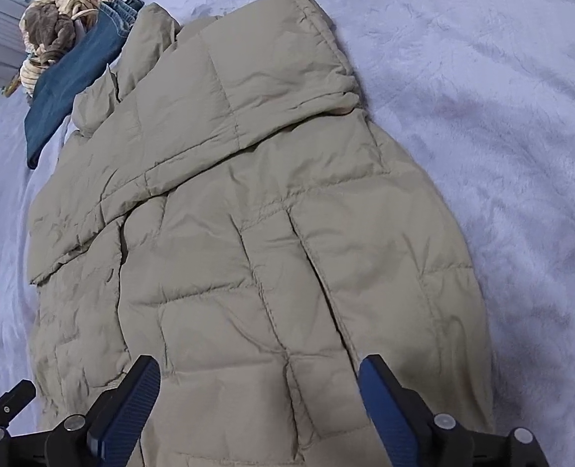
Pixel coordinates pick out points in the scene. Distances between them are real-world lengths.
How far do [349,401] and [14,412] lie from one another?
25.2 cm

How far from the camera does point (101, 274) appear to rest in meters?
0.267

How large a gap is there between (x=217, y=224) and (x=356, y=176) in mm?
102

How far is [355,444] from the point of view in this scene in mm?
141

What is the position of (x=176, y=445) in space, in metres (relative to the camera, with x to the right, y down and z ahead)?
(-0.084, 0.160, 0.182)

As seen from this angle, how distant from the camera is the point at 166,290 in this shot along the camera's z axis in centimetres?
21.5

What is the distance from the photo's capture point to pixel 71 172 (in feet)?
1.145

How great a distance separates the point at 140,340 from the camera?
219 millimetres

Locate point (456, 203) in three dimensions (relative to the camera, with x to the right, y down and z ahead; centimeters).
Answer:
(11.0, -2.3, 17.7)

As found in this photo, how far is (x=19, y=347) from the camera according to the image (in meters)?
0.410

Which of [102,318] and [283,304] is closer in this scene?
[283,304]

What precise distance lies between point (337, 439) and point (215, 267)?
0.137m

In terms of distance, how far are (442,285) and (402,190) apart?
0.060 metres

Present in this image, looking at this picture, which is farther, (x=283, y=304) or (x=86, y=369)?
(x=86, y=369)

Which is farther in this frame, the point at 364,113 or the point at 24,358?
the point at 24,358

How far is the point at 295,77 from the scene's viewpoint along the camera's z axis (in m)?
0.220

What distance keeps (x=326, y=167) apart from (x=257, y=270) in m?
0.081

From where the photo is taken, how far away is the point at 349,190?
0.189 metres

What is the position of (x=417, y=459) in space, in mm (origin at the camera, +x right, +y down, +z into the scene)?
(35, 54, 56)

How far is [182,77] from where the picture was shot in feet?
0.851

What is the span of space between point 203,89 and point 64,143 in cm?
43.7

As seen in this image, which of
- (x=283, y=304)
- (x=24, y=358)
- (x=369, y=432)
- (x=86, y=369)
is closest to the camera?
(x=369, y=432)

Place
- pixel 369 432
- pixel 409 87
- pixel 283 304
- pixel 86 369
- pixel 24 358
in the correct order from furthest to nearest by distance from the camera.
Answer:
pixel 24 358 > pixel 86 369 > pixel 409 87 > pixel 283 304 > pixel 369 432
